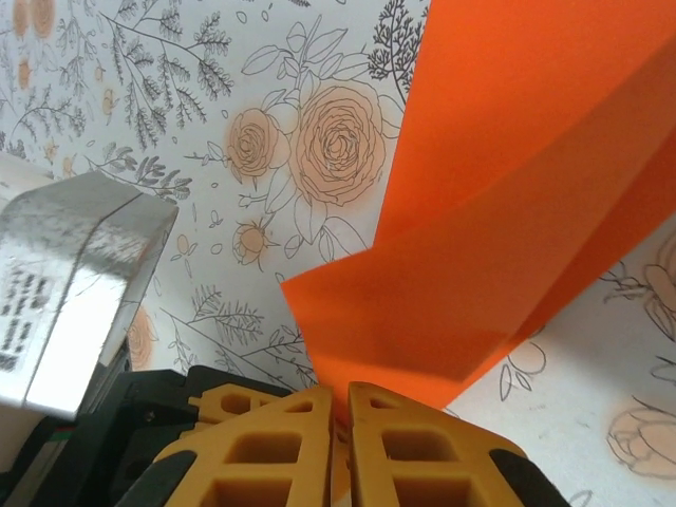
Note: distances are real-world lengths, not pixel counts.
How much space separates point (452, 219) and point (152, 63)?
172 millimetres

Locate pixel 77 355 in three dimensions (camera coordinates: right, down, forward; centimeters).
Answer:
(-4.9, 1.9, 7.8)

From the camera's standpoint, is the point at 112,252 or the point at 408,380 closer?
the point at 112,252

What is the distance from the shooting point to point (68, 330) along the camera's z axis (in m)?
0.076

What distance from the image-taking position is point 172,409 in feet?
0.391

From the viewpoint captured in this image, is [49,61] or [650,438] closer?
[650,438]

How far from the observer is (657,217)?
89 mm

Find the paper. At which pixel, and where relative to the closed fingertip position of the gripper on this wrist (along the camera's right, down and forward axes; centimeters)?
(496, 264), offset (3.9, -3.1, 1.2)

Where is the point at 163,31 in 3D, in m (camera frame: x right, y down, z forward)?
(-0.082, -0.103, 0.192)

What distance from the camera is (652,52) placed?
8.3 centimetres

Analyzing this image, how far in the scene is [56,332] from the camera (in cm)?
7.6

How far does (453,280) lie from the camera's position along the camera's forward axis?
4.38 inches

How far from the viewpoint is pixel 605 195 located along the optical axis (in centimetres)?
9.1

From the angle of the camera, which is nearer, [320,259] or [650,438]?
[650,438]

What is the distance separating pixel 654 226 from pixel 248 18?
5.88 inches

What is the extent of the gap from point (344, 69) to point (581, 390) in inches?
4.51

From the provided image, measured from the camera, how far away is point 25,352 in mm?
76

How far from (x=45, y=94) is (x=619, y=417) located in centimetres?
35.4
